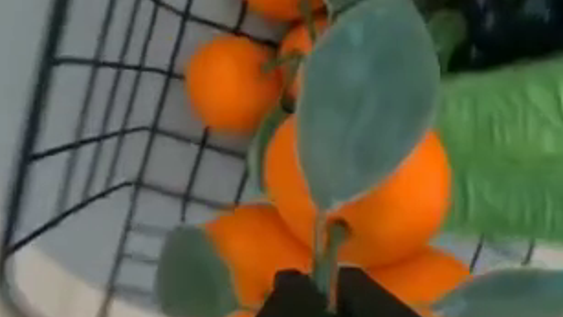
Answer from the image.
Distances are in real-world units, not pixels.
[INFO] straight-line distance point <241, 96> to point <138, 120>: 0.066 m
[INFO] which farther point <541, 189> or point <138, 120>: point <138, 120>
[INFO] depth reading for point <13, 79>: 0.274 m
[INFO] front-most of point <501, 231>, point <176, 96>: point <501, 231>
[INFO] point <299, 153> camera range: 0.125 m
